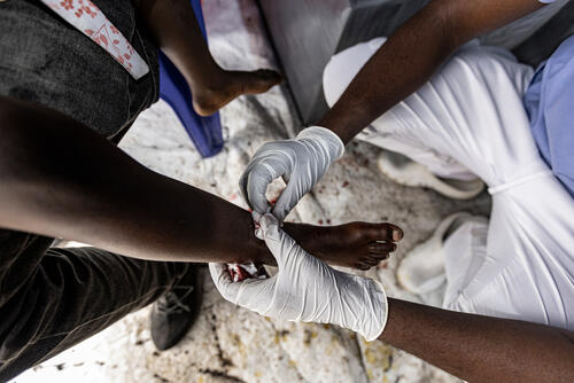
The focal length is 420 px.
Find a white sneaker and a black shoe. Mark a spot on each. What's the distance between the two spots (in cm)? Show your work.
White sneaker: at (426, 177), depth ≈ 83.4 cm
Black shoe: at (177, 310), depth ≈ 70.6 cm
Difference in the image plane ≈ 51.3 cm
Depth difference = 83.4 - 70.6 = 12.8 cm
Distance = √(difference in the image plane² + depth difference²) = √(51.3² + 12.8²) = 52.9 cm
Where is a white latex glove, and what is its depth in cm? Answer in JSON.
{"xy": [305, 288], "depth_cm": 47.2}
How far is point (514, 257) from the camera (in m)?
0.556
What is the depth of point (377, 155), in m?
0.884
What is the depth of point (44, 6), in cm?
40.4
